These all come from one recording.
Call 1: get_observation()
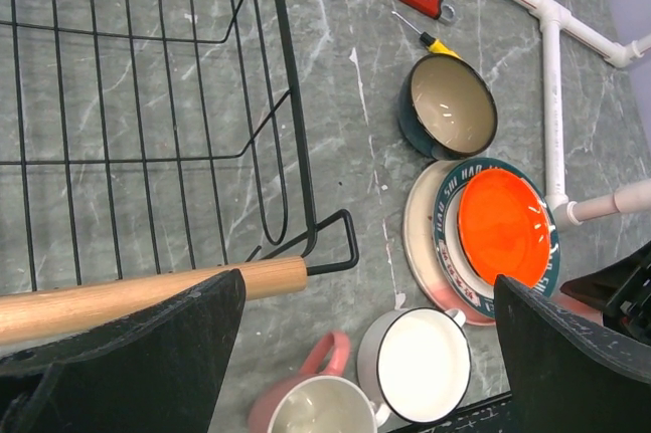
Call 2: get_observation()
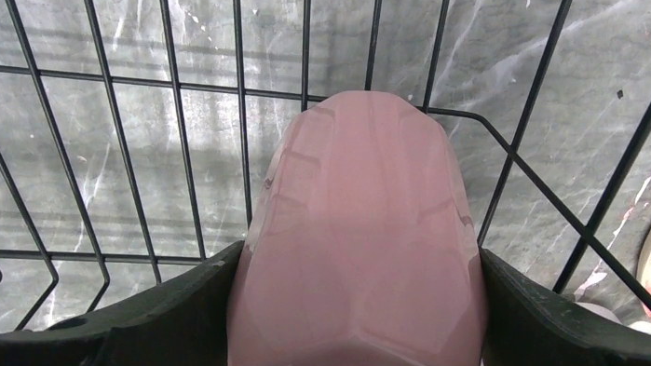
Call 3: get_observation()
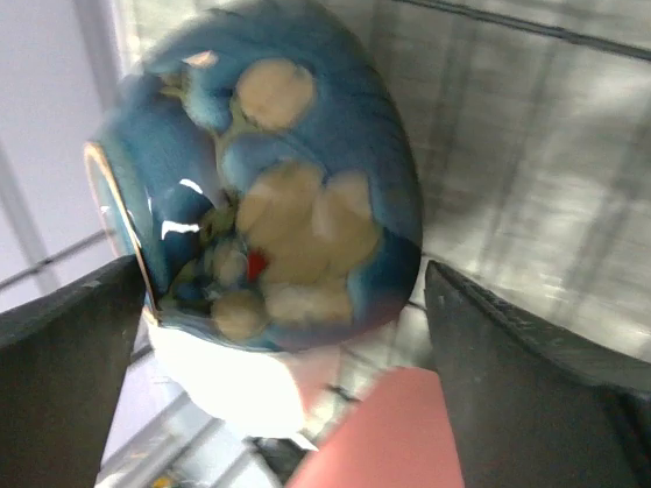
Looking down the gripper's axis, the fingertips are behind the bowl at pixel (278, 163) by 9 millimeters.
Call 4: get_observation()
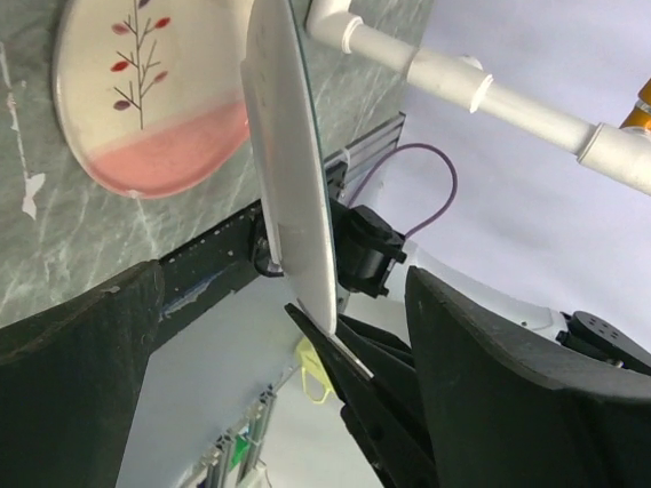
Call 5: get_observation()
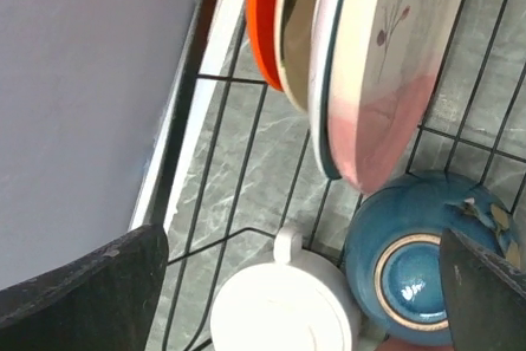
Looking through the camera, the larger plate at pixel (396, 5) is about 218 millimeters away.
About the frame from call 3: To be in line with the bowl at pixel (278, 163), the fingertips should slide 1 millimeter to the left.
